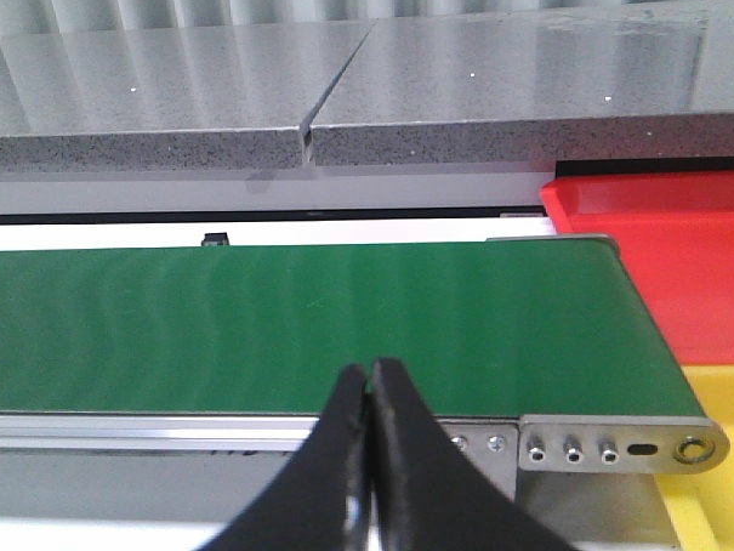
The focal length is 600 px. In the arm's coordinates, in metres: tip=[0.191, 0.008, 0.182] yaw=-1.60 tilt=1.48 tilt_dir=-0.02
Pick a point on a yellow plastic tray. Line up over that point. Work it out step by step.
Yellow plastic tray: pixel (723, 499)
Going straight down, the gripper lands: below the image
Gap right in the image ≈ 0.159 m
Gap up in the image ≈ 0.117 m
Image right, in the arm's axes = (cos(yaw), sin(yaw)) = (cos(-1.60), sin(-1.60)) = (-0.029, -1.000)
Image up, in the arm's axes = (-sin(yaw), cos(yaw)) = (1.000, -0.029)
Move = gap right × image right + gap up × image up = 0.159 × (-0.029, -1.000) + 0.117 × (1.000, -0.029) = (0.112, -0.162) m
Goal = tip + move = (0.191, 0.008) + (0.112, -0.162) = (0.303, -0.154) m
Length of the move = √(0.112² + (-0.162)²) = 0.197 m
Lined up before the move (within 0.02 m)? 0.197 ≥ 0.02, so no
